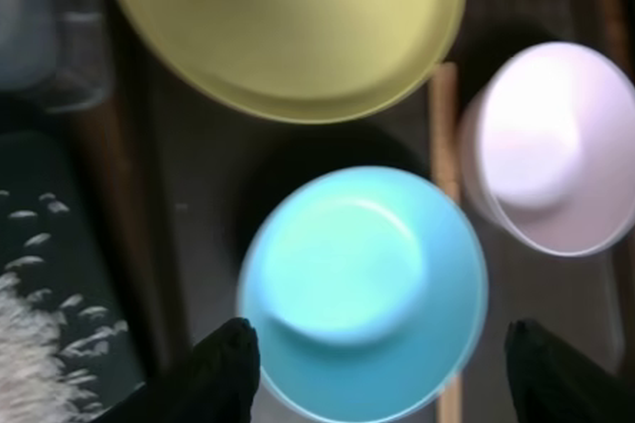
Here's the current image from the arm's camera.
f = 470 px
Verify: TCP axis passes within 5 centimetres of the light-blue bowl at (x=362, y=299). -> No.
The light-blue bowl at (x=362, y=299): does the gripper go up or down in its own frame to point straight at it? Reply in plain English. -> For pointing at the light-blue bowl at (x=362, y=299), the required vertical shift in the gripper's frame is down.
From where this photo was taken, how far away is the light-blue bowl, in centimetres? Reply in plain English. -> The z-distance from the camera to the light-blue bowl is 26.0 centimetres.
